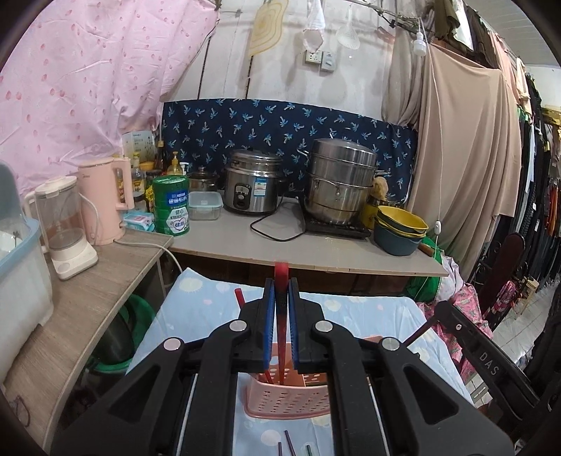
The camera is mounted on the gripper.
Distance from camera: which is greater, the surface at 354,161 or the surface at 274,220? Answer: The surface at 274,220
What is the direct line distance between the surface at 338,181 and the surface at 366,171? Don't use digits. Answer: Twelve centimetres
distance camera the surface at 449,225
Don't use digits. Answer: One hundred five centimetres
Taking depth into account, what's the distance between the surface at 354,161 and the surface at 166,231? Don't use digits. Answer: Sixty-nine centimetres
